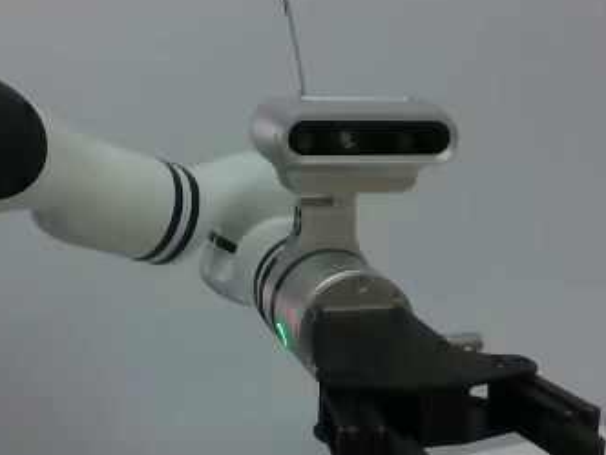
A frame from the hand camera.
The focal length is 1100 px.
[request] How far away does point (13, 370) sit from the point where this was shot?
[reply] 88.8 centimeters.
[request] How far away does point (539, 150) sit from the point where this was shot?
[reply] 92.6 centimeters.
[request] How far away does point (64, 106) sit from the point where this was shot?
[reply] 87.6 centimeters.
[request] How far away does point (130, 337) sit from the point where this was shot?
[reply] 89.8 centimeters.
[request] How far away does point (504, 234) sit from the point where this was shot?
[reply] 93.0 centimeters.
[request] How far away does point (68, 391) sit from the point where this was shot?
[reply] 89.5 centimeters.
